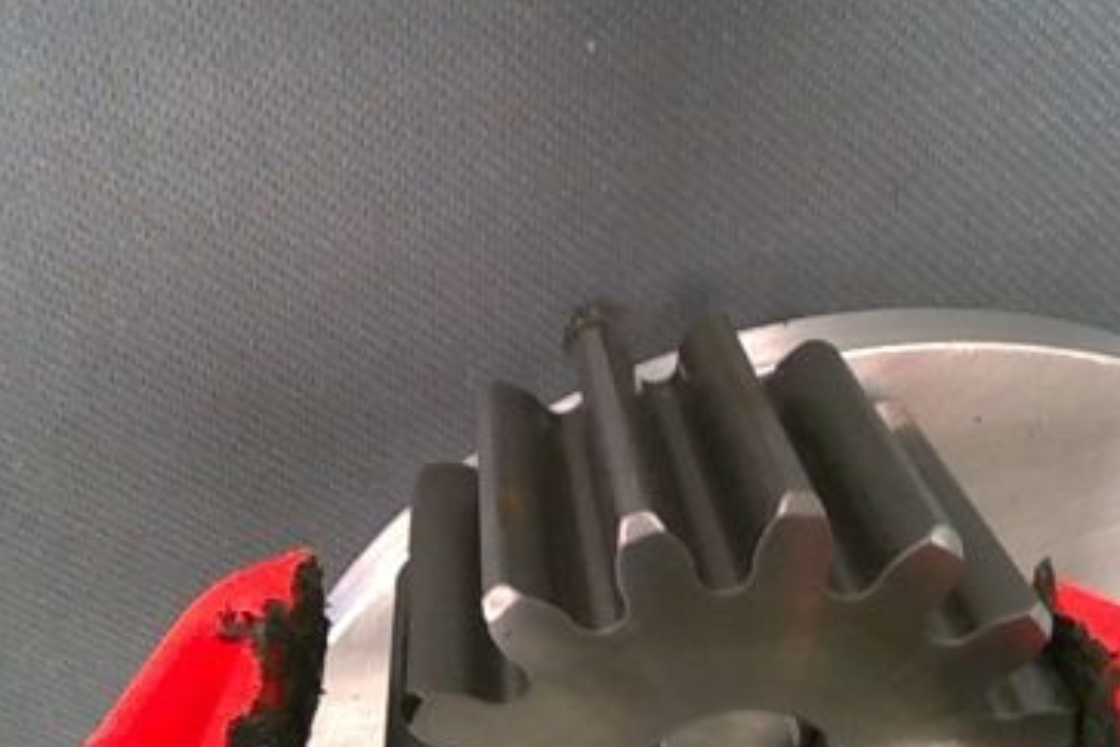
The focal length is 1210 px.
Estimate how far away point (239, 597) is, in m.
0.083
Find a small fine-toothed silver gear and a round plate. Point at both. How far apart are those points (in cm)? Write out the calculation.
Small fine-toothed silver gear: at (717, 677), depth ≈ 7.7 cm
Round plate: at (1109, 461), depth ≈ 11.5 cm
Offset in the image plane ≈ 4.4 cm
Depth offset = 11.5 - 7.7 = 3.8 cm
Distance = √(offset in the image plane² + depth offset²) = √(4.4² + 3.8²) = 5.8 cm
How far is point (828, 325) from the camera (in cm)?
11.3
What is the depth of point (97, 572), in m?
0.120
